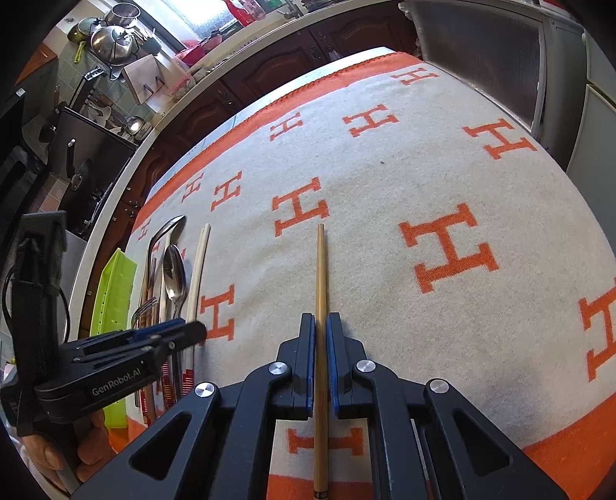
1. Which is farther from the spot the photo was taken from, the spot at column 388, row 259 or the spot at column 368, row 192?
The spot at column 368, row 192
2. Guess how far the spot at column 254, row 194 is from the lens. Write numbers in words.
Twenty-two centimetres
3. i need the depth for the single brown chopstick at pixel column 320, row 277
Write numbers in words.
Fourteen centimetres
4. What's the z-distance of the spot at column 442, row 390 from the camera? Write numbers in words.
Six centimetres
5. Of the spot at column 263, row 292 and the spot at column 467, row 305, which one is farther from the camera?
The spot at column 263, row 292
